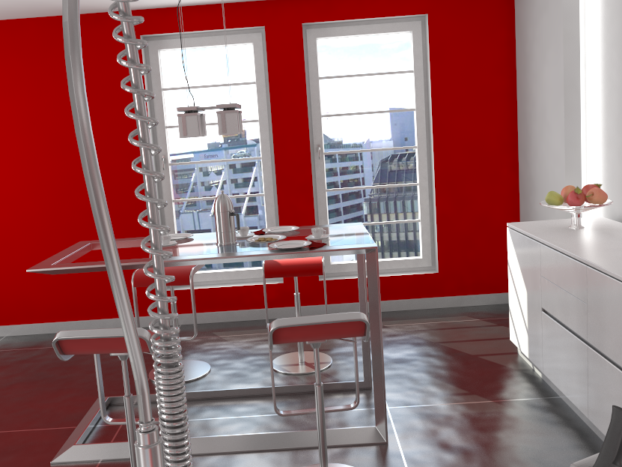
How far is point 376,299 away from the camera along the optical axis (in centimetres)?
325

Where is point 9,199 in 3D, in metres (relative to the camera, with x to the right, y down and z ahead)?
(-2.50, -0.28, 5.43)

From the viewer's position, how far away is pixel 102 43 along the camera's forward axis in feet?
17.2

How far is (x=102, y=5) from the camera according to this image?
16.2 feet

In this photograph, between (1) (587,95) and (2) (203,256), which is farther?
(1) (587,95)

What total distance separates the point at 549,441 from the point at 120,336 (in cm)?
211

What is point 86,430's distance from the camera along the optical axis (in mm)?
3598

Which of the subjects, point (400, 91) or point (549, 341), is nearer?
point (549, 341)

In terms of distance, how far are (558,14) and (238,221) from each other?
8.67 feet

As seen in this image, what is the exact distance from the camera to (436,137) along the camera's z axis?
5419 mm

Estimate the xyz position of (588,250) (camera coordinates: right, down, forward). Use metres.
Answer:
(1.38, 0.08, 3.35)

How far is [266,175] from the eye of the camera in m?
5.55

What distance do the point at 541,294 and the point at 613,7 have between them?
185 cm

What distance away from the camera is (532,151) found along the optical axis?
512 cm

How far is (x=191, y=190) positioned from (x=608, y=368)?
141 inches

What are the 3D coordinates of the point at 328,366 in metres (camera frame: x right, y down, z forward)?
(0.12, 0.88, 4.43)

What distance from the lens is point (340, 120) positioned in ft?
18.1

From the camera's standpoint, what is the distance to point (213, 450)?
3.35m

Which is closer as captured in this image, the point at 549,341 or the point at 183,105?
the point at 549,341

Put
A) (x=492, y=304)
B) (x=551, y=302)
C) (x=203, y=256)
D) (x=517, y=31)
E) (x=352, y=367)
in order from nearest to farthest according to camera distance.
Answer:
(x=203, y=256), (x=551, y=302), (x=352, y=367), (x=517, y=31), (x=492, y=304)

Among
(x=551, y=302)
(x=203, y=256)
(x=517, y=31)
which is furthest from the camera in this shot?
(x=517, y=31)

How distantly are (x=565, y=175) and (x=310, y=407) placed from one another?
2323 mm

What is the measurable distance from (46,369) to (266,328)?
167cm
